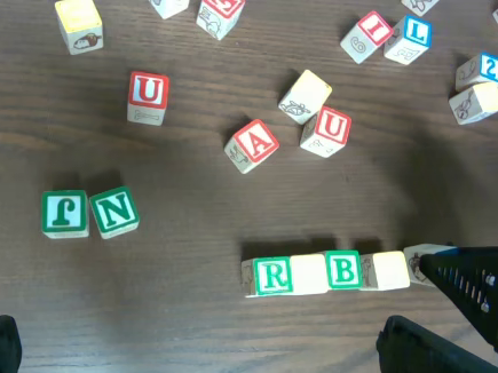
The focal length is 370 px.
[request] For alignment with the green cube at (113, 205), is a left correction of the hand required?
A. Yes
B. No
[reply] A. Yes
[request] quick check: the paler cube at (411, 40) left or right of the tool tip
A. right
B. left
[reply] A. right
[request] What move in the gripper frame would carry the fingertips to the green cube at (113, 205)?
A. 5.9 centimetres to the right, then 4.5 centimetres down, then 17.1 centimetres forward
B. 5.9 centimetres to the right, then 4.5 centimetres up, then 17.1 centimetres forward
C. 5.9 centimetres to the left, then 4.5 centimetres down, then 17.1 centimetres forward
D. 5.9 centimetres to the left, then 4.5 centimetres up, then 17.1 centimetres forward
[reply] C. 5.9 centimetres to the left, then 4.5 centimetres down, then 17.1 centimetres forward
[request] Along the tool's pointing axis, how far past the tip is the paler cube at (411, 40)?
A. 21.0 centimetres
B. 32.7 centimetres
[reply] B. 32.7 centimetres
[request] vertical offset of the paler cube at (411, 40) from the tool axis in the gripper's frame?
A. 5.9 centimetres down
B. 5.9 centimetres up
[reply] B. 5.9 centimetres up
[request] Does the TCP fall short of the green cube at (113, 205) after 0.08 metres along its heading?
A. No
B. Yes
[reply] B. Yes
